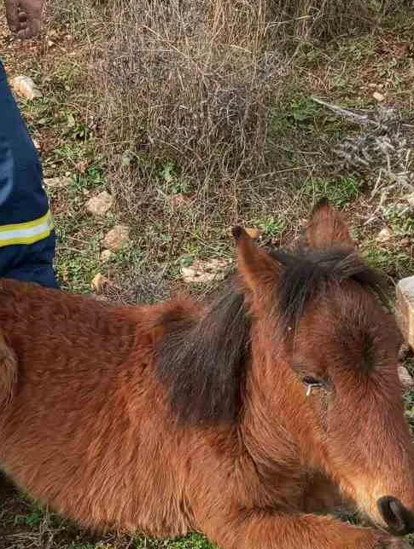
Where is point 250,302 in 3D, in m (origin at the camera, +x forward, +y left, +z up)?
(3.09, -0.13, -0.09)

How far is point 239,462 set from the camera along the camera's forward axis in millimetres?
3260

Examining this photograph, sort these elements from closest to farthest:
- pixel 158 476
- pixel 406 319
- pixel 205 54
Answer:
pixel 158 476
pixel 406 319
pixel 205 54

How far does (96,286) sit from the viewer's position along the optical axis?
478 cm

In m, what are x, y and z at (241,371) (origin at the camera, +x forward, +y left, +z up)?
(3.23, -0.11, -0.32)

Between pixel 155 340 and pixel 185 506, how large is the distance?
0.60 metres

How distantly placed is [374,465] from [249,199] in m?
2.76

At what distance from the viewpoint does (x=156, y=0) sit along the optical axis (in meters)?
6.16

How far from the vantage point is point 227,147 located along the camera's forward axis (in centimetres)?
543

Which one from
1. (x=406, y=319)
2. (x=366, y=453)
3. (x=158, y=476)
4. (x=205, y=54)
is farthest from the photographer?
(x=205, y=54)

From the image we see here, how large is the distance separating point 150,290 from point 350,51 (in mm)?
2618

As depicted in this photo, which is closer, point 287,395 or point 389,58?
point 287,395

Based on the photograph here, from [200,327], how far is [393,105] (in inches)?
122

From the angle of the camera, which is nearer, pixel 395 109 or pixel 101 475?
pixel 101 475

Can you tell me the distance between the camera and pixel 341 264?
2899mm

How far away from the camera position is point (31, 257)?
4.06 meters

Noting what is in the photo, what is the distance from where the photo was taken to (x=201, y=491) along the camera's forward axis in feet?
10.8

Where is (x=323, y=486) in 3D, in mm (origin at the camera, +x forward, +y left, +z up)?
(3398, -405, -735)

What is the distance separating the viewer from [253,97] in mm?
5405

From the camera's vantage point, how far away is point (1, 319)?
359 centimetres

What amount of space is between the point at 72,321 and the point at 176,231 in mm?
1586

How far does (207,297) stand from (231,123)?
2030mm

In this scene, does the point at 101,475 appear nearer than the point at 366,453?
No
